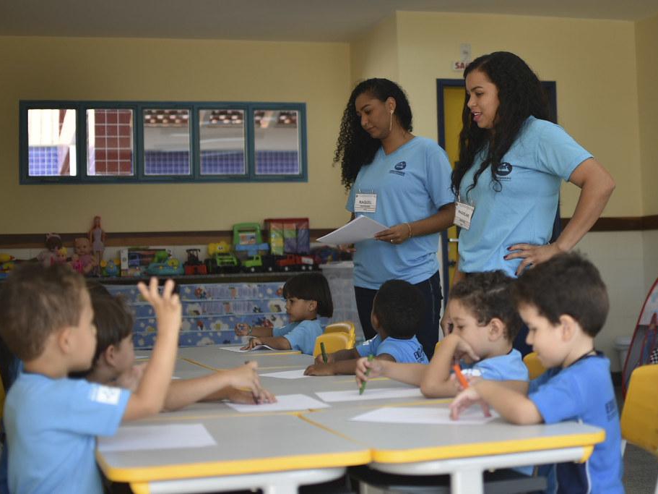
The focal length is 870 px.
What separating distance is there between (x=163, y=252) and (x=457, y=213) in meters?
4.66

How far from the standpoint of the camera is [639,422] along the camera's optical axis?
2.08 metres

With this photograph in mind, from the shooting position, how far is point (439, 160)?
3475 millimetres

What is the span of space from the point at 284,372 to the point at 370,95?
1.30 m

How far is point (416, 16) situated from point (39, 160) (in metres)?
3.28

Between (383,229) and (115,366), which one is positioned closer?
(115,366)

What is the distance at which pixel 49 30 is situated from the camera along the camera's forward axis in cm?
704

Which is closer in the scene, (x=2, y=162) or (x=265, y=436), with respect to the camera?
(x=265, y=436)

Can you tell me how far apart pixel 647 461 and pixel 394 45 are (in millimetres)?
3544

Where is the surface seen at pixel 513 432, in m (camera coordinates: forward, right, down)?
(1.65, 0.35, 0.35)

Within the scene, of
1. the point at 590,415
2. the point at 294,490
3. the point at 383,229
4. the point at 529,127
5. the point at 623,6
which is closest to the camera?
the point at 294,490

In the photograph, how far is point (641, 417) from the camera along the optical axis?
2.07 m

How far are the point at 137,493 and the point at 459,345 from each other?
106 cm

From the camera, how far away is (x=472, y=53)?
6.57m

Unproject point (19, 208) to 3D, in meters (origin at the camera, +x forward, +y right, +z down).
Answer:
(7.15, -2.53, -0.31)

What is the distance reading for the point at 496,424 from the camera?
68.4 inches

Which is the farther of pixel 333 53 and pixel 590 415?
pixel 333 53

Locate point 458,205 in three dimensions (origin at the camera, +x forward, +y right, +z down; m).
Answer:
(2.82, 0.42, -0.13)

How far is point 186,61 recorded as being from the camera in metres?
7.44

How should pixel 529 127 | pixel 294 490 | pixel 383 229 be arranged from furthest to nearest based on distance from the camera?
pixel 383 229, pixel 529 127, pixel 294 490

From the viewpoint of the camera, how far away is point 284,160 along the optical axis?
7.64 metres

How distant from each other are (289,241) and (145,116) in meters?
1.61

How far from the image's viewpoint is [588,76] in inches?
273
